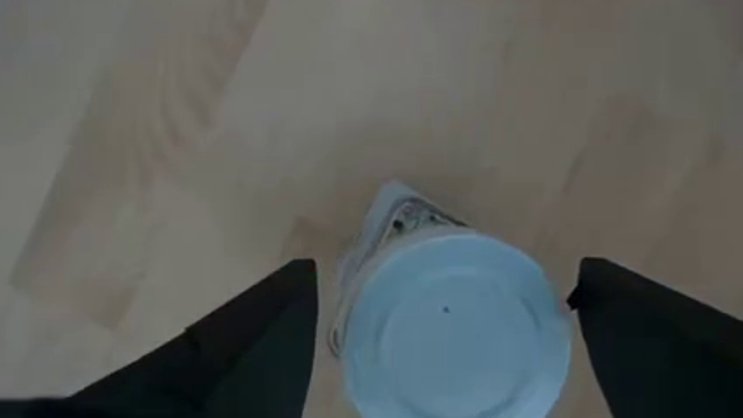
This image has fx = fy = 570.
the white lid near 443,341 depth (cm) = 10
